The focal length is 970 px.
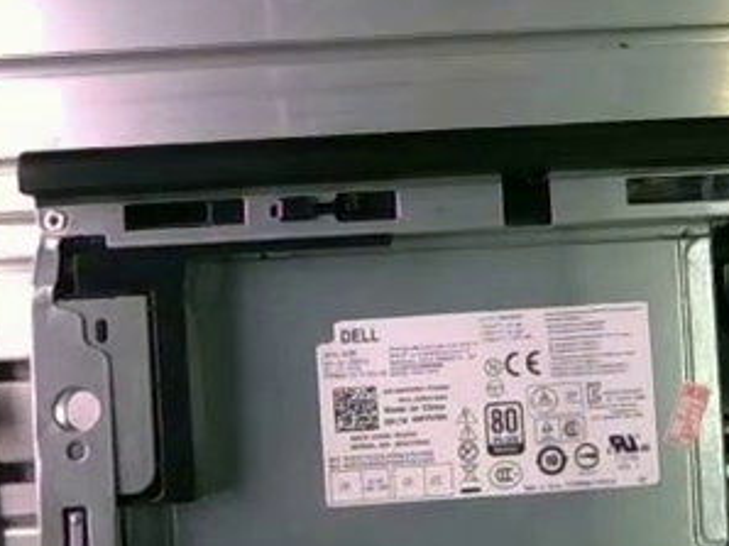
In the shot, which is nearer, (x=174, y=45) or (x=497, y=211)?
(x=497, y=211)

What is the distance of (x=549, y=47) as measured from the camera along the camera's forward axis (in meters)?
0.386

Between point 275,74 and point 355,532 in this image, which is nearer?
point 355,532

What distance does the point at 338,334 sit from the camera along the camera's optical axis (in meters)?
0.224

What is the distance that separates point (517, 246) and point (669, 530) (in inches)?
2.94

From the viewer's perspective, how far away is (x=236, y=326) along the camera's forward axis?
22.5 cm

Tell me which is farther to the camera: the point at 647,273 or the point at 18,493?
the point at 18,493

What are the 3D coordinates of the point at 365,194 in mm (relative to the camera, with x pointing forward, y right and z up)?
(216, 1, 17)

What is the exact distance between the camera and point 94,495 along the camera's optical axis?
21.1 centimetres

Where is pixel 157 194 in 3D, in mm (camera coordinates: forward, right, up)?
(217, -45, 17)

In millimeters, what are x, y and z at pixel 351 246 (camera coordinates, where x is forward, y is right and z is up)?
(224, -3, 6)

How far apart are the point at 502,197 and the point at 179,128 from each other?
8.06 inches

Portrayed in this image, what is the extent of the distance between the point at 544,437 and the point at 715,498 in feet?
0.139

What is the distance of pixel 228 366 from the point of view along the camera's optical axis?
224 mm

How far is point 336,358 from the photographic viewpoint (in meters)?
0.224

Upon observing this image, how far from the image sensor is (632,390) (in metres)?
0.222

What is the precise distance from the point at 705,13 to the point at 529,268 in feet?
0.710

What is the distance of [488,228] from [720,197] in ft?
0.173

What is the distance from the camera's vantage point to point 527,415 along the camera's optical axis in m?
0.222

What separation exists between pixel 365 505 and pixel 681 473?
0.241 feet

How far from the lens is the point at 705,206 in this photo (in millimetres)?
215
